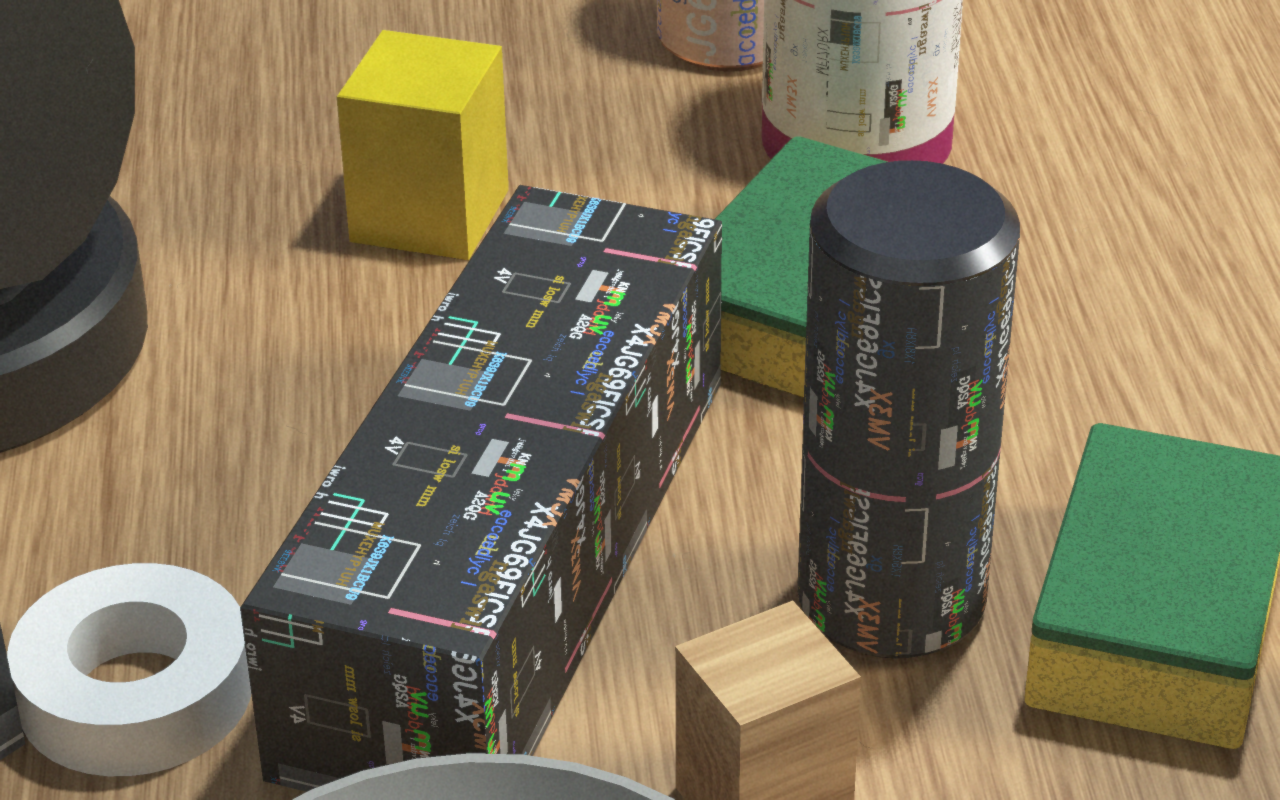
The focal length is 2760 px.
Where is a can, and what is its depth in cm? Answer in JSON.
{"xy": [904, 404], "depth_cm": 70.2}
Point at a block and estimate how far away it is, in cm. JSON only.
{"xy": [424, 144], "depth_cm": 89.0}
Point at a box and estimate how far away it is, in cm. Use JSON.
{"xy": [489, 495], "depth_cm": 72.0}
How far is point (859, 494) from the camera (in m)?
0.724
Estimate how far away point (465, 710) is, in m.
0.684
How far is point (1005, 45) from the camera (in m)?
1.020
